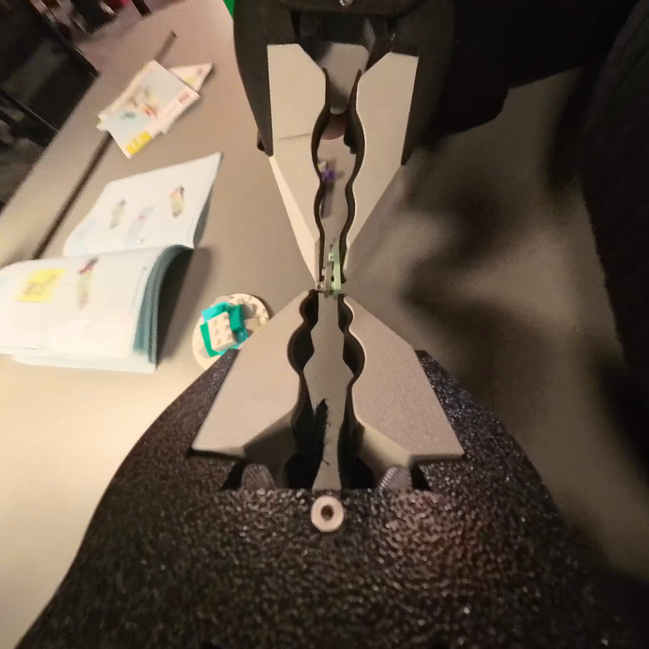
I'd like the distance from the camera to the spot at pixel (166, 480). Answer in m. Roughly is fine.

0.06 metres.

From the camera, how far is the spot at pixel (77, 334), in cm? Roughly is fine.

21 centimetres.

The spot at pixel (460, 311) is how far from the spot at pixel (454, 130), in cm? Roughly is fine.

16 centimetres.

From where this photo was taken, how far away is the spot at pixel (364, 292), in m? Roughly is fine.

0.19 metres.

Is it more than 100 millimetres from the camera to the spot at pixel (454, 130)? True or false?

True.

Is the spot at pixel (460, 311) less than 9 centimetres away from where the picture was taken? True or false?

False.

